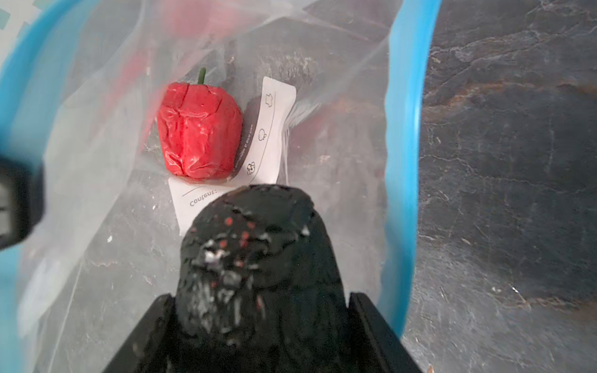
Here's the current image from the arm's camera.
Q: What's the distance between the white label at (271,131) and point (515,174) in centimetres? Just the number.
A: 16.0
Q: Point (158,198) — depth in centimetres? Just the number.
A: 31.0
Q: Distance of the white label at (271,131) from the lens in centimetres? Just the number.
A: 25.7
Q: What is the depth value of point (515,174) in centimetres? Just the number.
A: 18.7
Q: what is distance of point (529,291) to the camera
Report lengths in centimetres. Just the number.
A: 17.9
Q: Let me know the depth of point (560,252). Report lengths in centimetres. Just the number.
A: 17.6
